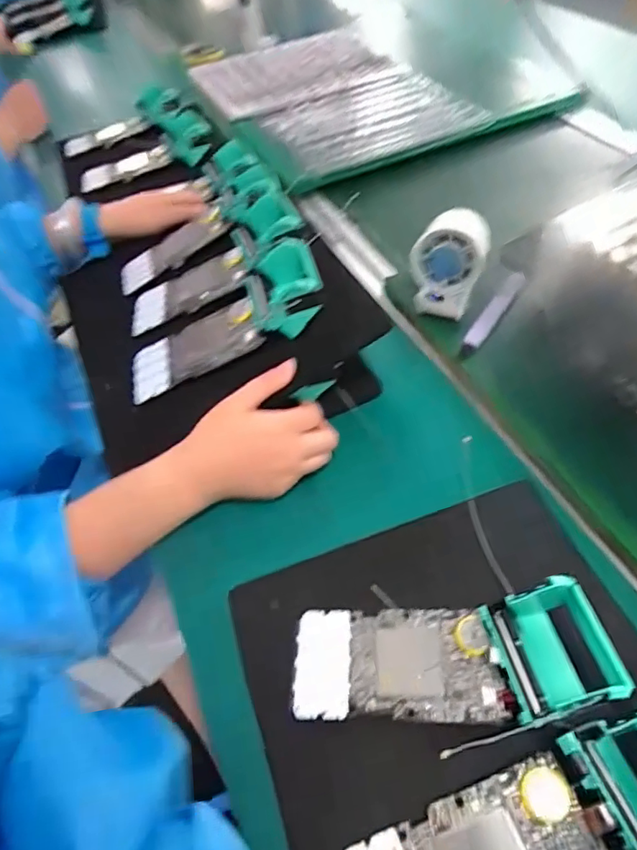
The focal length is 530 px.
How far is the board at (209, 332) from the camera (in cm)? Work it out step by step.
Opposite edges: (132, 395), (268, 305)
Real size ≈ 14.8 cm
Size in the image = √((268 - 132)² + (395 - 305)²) = 163 px
Distance from the camera = focal length × real size / size in the image = 530 × 14.8 / 163 = 48.1 cm
